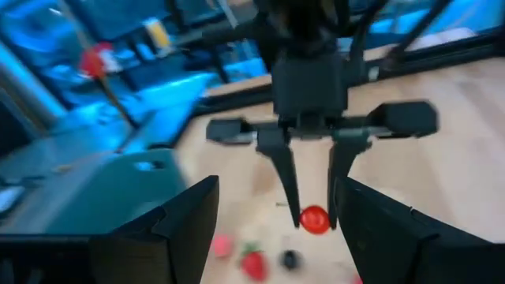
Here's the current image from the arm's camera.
After a horizontal flip of the picture, would the red cherry at [314, 220] sit further to the left or right than the pink ball at [222, 241]?

left

If the pink ball at [222, 241] tows the red cherry at [314, 220] behind it, which way is the pair heading in the image, right or left?

left

Judging sizes from this photo as if everything were the same distance away, would you overestimate or underestimate the size of the pink ball at [222, 241] relative to the red cherry at [314, 220]?

underestimate

